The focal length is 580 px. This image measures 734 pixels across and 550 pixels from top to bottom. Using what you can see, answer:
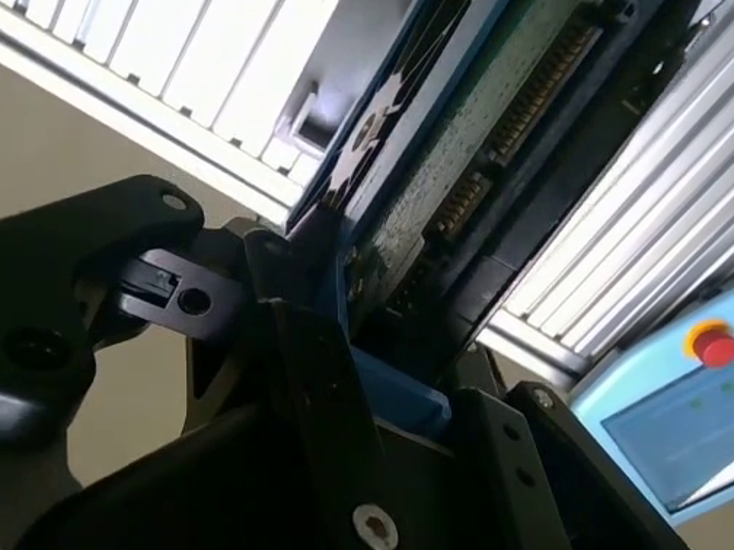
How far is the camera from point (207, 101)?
404 millimetres

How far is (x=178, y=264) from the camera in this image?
10.4 centimetres

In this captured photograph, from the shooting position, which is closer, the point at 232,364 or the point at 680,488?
the point at 232,364

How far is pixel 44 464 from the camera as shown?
0.211 feet

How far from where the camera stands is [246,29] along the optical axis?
0.383 metres

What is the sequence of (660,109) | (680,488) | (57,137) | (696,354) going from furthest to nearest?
1. (57,137)
2. (680,488)
3. (696,354)
4. (660,109)

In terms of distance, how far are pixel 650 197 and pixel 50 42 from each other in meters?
0.451

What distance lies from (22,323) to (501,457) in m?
0.071

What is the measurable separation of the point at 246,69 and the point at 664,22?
1.105 feet

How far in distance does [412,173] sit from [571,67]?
0.040 meters

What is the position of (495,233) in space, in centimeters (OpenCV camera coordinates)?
(2.5, -0.8, 11.5)

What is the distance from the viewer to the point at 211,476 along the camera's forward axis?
71mm

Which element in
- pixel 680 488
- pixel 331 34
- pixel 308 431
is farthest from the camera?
pixel 680 488

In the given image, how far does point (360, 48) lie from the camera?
0.379m

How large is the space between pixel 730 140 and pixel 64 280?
1.573 ft

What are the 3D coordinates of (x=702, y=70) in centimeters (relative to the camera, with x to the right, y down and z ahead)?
(23.2, -14.1, 40.9)

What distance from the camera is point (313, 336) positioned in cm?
9.3

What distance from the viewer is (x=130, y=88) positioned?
1.304ft

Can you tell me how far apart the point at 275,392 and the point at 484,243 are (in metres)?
0.054

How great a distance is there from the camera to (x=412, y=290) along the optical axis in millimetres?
119

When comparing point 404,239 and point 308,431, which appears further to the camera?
point 404,239

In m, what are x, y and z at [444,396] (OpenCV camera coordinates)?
(0.015, 0.024, 0.115)

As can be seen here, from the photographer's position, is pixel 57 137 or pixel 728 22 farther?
pixel 57 137
